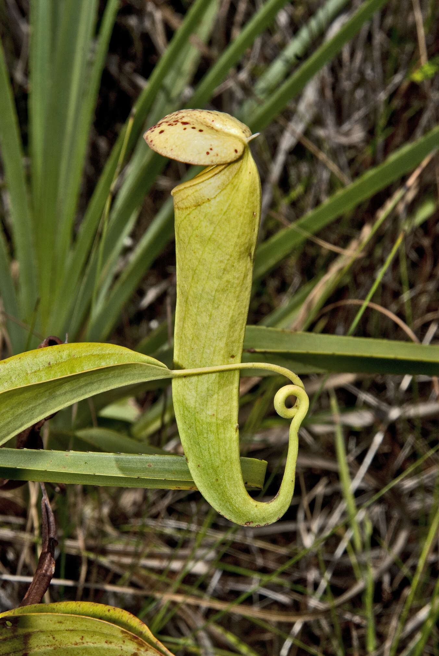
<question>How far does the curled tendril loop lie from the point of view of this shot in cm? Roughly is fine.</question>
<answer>about 23 centimeters</answer>
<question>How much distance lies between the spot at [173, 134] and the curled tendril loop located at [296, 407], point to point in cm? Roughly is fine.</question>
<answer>about 11 centimeters</answer>
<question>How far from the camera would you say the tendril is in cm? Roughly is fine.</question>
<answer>about 22 centimeters</answer>
